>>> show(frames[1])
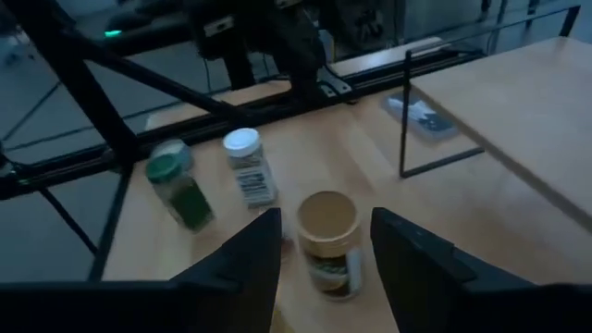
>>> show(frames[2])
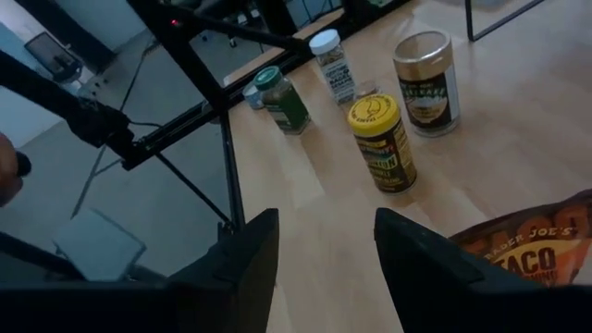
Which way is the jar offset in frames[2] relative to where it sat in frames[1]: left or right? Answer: right
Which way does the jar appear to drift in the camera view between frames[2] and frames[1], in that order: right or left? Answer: left
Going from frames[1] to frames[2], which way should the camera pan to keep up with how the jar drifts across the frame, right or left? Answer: right
